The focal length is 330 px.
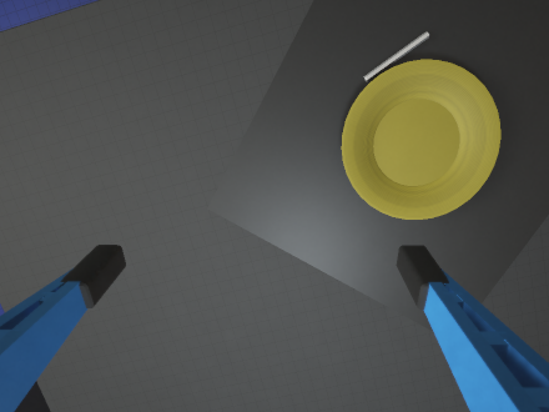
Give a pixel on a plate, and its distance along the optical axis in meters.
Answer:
(421, 139), 0.340 meters

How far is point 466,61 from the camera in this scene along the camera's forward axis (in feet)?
1.074

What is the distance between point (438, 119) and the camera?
335 mm

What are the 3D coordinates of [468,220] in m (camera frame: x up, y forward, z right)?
(-0.016, 0.355, 0.213)

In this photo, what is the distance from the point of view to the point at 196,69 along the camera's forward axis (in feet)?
1.151

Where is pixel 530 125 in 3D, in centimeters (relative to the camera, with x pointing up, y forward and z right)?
(8.3, 33.3, 26.4)

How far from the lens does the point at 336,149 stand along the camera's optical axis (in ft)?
1.158

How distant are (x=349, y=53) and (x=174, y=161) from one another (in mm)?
215

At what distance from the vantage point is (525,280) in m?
0.362

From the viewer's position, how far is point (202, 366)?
0.414 metres

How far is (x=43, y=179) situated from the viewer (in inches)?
15.19

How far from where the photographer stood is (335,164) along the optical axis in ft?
1.167
